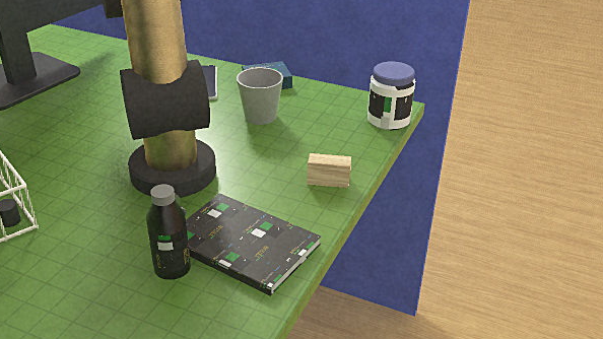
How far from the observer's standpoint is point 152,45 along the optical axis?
37.68 inches

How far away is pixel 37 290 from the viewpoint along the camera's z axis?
88.1 cm

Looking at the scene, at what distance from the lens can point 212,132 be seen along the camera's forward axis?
1.229 meters

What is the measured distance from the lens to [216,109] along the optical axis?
1.302 metres

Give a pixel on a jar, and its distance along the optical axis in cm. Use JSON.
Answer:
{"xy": [391, 95], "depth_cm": 119.8}

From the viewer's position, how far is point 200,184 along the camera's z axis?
1064 mm

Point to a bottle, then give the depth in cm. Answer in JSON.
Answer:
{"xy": [168, 234], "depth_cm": 85.9}

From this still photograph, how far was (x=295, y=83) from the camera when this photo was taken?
1.396m

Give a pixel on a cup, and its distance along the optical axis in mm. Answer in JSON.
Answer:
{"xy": [260, 98], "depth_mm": 1213}

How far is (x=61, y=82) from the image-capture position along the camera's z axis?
1.378 metres

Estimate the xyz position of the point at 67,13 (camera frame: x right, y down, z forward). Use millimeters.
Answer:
(-507, -337, 1432)

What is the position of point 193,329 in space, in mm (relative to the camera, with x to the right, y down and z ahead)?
(-137, 203, 830)

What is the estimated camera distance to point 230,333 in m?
0.826

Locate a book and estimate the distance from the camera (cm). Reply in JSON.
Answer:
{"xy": [248, 243], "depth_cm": 94.7}

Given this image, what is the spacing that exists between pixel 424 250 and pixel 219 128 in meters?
0.835
